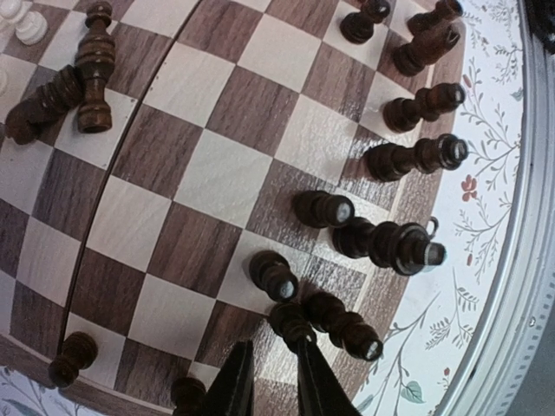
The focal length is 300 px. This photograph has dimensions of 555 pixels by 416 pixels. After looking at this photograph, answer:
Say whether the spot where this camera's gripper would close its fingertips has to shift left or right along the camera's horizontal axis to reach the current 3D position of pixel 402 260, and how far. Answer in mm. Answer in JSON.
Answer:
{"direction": "right", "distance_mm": 36}

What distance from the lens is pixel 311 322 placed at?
11.5 centimetres

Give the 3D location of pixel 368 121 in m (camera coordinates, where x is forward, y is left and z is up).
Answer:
(0.126, -0.043, 0.037)

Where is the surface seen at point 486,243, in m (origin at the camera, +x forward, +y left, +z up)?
(0.176, -0.153, -0.029)

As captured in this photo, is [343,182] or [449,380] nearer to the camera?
[343,182]

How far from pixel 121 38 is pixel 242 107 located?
6.3 centimetres

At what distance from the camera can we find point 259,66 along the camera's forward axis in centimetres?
11.5

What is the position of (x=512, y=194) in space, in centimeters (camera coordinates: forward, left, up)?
(18.3, -19.0, 0.7)

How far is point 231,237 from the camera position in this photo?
11.4 centimetres

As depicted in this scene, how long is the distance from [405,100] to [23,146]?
168mm

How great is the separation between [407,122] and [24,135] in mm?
160

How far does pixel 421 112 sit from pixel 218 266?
0.333 feet

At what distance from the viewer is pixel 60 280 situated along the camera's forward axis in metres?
0.098

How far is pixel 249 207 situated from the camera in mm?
115

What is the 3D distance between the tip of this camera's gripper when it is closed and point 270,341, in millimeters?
25

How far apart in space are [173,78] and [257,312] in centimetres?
10.1

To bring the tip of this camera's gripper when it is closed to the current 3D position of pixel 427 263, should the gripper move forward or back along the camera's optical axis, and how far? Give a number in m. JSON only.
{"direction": "back", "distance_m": 0.022}

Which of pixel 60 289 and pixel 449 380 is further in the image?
pixel 449 380

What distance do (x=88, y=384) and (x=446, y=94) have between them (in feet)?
0.633

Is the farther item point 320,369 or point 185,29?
point 185,29

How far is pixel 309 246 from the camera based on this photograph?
121mm

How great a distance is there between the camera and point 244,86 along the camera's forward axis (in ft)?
0.373

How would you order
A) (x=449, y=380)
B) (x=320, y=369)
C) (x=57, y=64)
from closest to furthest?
(x=320, y=369) < (x=57, y=64) < (x=449, y=380)

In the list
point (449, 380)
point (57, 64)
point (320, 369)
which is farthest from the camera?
point (449, 380)

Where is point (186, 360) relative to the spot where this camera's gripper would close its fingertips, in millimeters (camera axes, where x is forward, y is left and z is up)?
(16, 38, -15)

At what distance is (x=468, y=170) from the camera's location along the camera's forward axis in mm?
171

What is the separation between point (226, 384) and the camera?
0.067 m
